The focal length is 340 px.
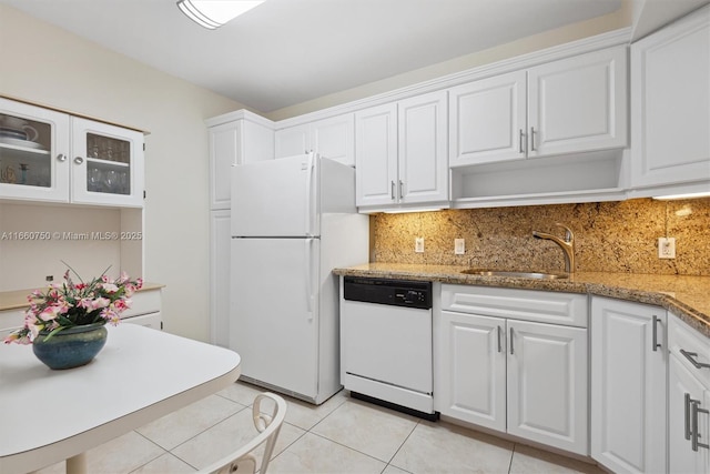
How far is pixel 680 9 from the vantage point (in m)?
1.50

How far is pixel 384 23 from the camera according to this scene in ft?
7.47

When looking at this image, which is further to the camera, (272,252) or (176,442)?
(272,252)

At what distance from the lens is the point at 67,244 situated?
7.61 ft

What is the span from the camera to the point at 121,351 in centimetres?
121

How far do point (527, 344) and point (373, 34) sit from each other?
7.38 feet

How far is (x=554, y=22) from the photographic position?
227 centimetres

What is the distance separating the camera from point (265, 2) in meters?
2.05

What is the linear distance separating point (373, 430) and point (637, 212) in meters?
2.11

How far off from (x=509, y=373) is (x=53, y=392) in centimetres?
195

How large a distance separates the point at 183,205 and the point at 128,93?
3.13 ft

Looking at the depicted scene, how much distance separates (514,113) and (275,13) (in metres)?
1.65

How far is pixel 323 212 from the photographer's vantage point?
2.41 meters

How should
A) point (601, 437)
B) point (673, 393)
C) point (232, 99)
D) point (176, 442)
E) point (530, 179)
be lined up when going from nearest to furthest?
point (673, 393) → point (601, 437) → point (176, 442) → point (530, 179) → point (232, 99)

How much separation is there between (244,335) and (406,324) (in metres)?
1.33

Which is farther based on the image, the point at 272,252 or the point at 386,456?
the point at 272,252

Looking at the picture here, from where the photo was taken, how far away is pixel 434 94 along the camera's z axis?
93.8 inches

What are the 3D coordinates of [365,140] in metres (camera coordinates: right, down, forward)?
(0.08, -0.77, 2.68)

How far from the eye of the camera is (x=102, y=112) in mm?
2490

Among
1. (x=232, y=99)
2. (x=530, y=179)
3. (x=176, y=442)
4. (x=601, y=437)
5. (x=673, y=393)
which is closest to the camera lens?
(x=673, y=393)

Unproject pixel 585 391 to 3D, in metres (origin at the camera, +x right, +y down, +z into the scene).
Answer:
(1.15, 0.77, 1.68)

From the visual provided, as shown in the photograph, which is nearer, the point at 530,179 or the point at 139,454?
the point at 139,454

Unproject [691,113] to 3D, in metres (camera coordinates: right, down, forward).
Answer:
(1.54, -0.56, 1.54)
